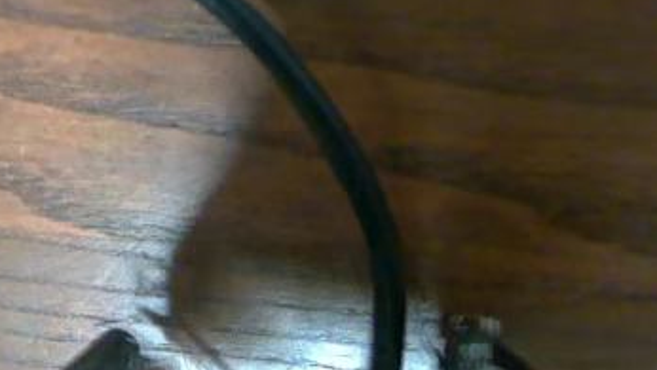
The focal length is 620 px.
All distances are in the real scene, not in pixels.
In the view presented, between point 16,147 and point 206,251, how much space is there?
3.9 cm

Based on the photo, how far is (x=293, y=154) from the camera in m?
0.097

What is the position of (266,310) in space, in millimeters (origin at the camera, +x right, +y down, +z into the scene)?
(-11, 21, 104)

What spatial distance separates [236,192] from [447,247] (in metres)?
0.034

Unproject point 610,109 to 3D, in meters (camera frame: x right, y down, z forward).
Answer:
(0.039, -0.011, 0.089)

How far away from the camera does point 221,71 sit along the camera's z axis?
96 millimetres

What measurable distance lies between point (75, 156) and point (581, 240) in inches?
3.24

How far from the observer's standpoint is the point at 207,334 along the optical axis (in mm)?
107

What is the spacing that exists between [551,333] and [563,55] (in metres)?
0.042

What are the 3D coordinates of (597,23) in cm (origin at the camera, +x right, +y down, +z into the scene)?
(3.7, -2.2, 8.7)

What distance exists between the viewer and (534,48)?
3.50 inches

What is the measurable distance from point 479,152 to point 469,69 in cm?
1.2

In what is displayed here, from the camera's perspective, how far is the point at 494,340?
0.297 ft

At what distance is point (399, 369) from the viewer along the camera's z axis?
10.3 cm

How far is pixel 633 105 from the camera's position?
8.9 centimetres

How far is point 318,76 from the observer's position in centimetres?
9.4

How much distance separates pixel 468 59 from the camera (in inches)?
3.56
